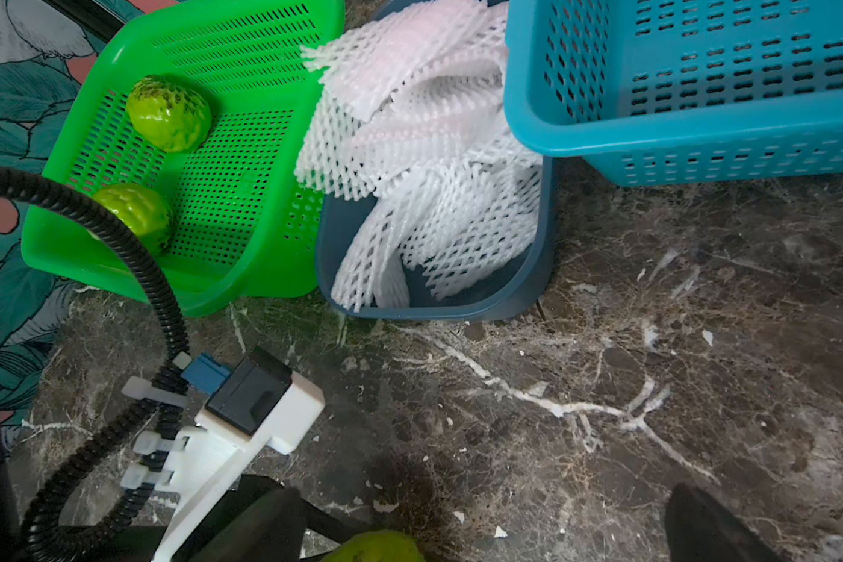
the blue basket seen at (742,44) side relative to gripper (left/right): right
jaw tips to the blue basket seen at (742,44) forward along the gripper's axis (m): 0.24
